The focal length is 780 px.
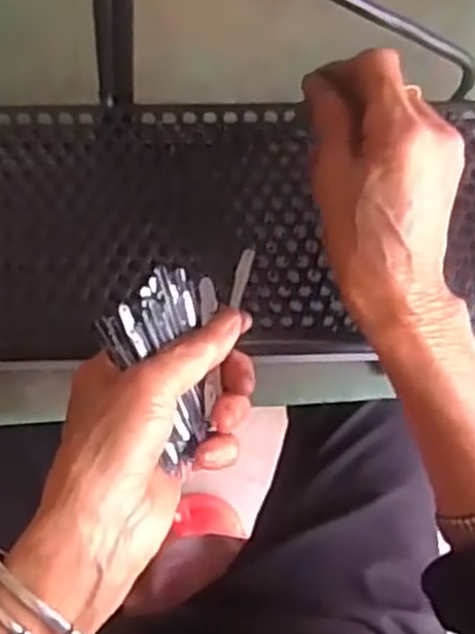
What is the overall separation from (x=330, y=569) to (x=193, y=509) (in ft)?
1.71

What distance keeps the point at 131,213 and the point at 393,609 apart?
31.4 centimetres

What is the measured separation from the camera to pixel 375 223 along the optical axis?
37.4 centimetres

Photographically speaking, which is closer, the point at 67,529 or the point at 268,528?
the point at 67,529

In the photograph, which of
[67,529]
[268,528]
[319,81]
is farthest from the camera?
[268,528]

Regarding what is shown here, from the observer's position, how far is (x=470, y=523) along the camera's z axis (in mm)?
389

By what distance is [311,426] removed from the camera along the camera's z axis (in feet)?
1.95

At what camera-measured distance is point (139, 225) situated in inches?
17.43

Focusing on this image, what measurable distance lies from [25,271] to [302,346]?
0.533ft

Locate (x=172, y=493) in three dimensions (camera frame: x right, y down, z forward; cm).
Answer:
(-3.0, 7.9, 34.8)

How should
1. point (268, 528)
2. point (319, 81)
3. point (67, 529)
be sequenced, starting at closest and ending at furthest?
point (67, 529), point (319, 81), point (268, 528)

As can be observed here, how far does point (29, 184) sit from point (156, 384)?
17.0cm

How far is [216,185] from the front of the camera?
18.45 inches

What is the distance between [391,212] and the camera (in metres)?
0.37

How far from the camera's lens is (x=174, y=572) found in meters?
0.59

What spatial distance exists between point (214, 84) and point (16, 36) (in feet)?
0.46

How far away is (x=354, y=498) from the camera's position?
1.863ft

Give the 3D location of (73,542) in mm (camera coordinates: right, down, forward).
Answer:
(-66, 90, 304)

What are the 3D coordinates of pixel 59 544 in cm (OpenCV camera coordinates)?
(-7.1, 9.1, 30.4)

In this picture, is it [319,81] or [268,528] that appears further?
[268,528]

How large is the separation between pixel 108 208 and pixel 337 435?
253 millimetres

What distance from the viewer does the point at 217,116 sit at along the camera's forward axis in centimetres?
46.3
